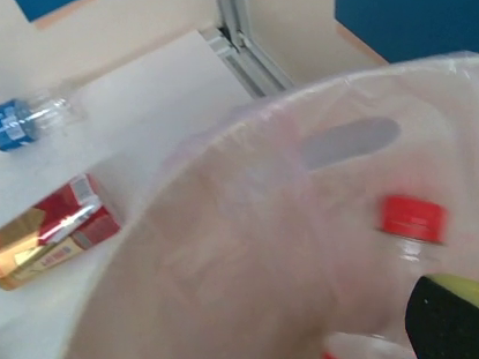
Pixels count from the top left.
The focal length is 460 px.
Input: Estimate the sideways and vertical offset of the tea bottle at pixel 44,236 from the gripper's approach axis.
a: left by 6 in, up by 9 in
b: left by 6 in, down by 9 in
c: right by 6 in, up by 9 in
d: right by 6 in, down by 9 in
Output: b
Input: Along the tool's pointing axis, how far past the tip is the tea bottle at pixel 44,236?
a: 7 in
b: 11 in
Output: b
